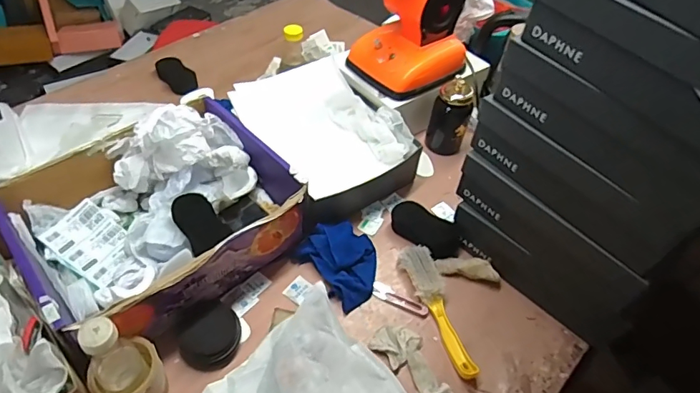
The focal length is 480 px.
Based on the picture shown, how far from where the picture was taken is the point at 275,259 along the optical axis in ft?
2.701

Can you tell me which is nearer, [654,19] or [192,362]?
[654,19]

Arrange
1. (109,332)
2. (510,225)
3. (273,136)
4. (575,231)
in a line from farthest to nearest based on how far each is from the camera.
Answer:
(273,136)
(510,225)
(575,231)
(109,332)

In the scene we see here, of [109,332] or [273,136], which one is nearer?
[109,332]

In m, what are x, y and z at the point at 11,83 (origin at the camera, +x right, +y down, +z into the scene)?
(-1.562, -0.523, 2.108)

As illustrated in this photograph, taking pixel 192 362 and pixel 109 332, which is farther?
pixel 192 362

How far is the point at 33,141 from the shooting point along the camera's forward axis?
0.966m

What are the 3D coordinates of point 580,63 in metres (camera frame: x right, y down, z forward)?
(0.264, -0.154, 0.572)

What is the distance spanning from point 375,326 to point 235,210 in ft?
1.032

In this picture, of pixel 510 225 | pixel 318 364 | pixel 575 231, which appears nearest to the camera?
pixel 318 364

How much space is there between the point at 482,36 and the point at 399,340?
2.263 feet

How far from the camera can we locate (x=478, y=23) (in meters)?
1.073

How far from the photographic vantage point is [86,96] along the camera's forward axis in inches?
43.93

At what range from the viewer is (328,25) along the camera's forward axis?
55.21 inches

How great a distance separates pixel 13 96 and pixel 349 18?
1676 millimetres

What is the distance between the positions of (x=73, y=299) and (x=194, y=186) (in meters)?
0.250

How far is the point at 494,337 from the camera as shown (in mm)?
770

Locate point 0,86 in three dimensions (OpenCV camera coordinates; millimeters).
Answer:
(-1597, -505, 2086)

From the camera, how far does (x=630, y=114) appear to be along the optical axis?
545mm

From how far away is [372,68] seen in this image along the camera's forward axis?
983 millimetres

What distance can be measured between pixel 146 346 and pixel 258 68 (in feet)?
2.604

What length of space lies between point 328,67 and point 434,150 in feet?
0.942

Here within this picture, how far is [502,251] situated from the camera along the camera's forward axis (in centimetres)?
81.6
